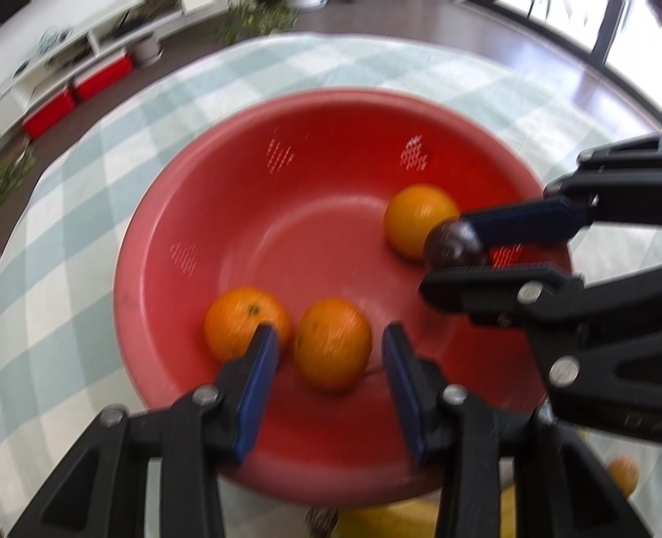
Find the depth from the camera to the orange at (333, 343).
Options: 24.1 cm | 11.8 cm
11.8 cm

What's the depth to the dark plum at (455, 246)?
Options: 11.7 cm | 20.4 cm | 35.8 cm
11.7 cm

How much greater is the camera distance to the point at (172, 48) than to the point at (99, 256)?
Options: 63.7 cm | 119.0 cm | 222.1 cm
119.0 cm

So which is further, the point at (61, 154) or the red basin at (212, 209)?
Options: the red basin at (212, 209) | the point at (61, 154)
the point at (61, 154)

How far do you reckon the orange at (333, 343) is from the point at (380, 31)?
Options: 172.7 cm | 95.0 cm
172.7 cm

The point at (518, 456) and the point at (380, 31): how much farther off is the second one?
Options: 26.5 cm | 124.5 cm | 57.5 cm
124.5 cm

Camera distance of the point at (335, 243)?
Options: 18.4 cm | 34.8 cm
18.4 cm

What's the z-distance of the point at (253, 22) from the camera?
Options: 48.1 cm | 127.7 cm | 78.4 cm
127.7 cm

